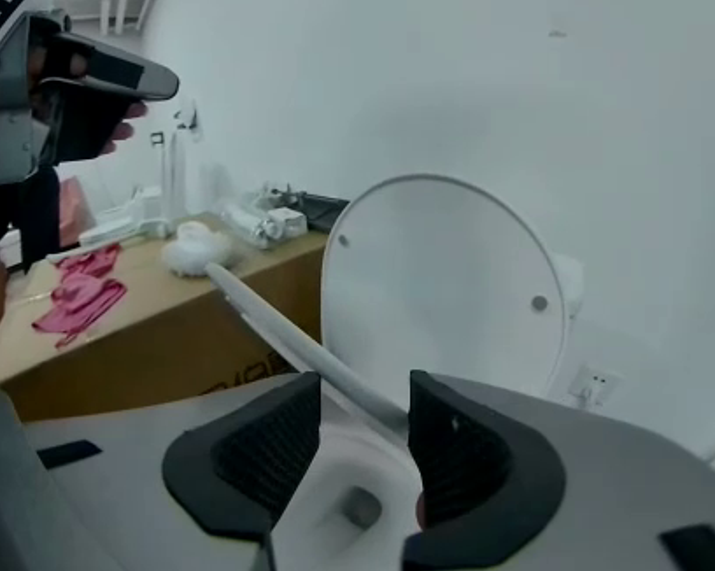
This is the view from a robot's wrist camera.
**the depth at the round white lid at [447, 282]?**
0.301 m

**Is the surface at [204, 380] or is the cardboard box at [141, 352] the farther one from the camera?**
The surface at [204, 380]

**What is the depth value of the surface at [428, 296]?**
0.327 m

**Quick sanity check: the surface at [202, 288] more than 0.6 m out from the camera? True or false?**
False

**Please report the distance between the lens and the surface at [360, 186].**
0.614 m

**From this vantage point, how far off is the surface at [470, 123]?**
0.384 m

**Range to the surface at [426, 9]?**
0.322 m

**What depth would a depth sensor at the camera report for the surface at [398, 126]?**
0.479 m

